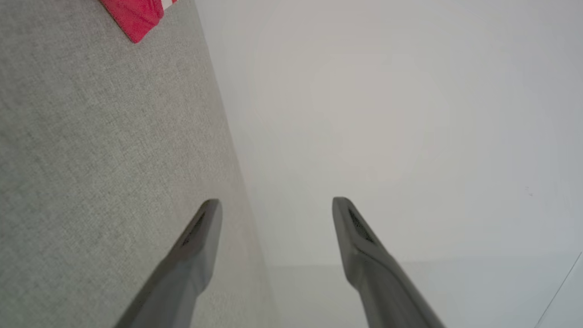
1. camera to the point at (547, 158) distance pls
Maybe 561 millimeters.
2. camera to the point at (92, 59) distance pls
Maybe 156 millimeters.
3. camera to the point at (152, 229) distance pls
Maybe 196 millimeters.
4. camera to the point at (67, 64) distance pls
Maybe 140 millimeters.
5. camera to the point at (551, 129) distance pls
Maybe 525 millimeters.
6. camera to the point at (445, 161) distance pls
Maybe 593 millimeters.
